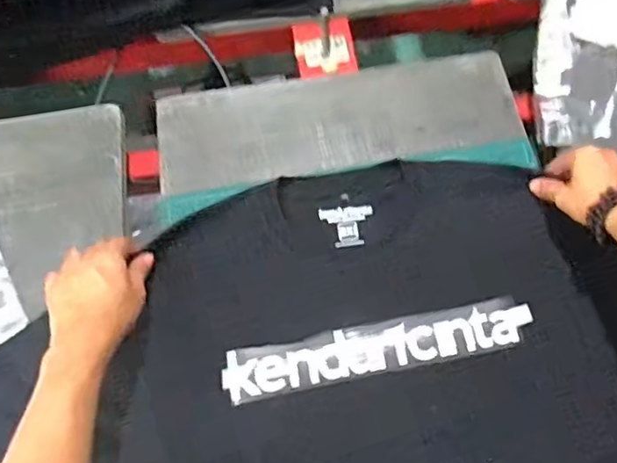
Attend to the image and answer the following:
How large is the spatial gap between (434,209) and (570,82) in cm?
25.3

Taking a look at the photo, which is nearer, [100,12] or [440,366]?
[440,366]

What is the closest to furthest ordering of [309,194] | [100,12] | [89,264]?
1. [89,264]
2. [309,194]
3. [100,12]

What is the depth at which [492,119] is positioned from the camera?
0.746 meters

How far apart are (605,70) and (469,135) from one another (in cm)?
20.5

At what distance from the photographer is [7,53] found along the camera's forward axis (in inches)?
32.90

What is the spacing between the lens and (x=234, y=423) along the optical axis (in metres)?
0.641

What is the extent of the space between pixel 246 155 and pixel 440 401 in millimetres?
353

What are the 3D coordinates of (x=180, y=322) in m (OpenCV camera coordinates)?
(-0.130, 0.092, 0.661)

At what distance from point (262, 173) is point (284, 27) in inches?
10.04

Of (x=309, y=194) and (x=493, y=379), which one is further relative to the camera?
(x=309, y=194)

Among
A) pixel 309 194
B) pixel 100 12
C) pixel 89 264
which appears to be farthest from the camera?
pixel 100 12

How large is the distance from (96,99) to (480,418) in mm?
648

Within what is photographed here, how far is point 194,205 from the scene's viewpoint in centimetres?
71.6

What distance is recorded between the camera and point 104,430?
0.627 meters

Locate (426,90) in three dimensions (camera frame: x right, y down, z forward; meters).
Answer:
(0.155, -0.184, 0.771)

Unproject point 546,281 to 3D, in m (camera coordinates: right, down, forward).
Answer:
(0.269, 0.055, 0.676)

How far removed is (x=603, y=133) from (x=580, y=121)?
31 mm

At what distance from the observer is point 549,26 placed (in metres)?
0.770

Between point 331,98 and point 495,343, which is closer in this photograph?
point 495,343

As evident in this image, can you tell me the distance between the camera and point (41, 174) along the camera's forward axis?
76.6 cm

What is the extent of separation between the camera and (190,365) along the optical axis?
653 millimetres

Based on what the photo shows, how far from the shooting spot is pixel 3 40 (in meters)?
0.826
